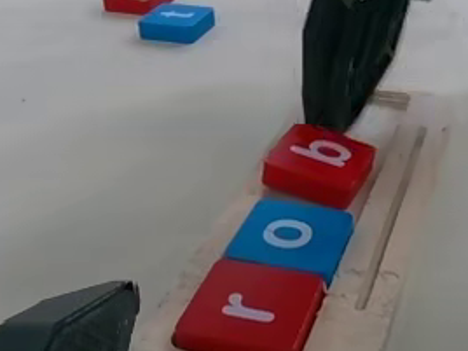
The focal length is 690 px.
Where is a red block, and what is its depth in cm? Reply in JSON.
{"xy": [250, 311], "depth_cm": 18.7}
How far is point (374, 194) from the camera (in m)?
0.244
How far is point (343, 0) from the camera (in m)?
0.247
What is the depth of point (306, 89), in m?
0.270
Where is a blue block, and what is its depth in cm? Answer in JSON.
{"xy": [294, 236], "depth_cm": 21.6}
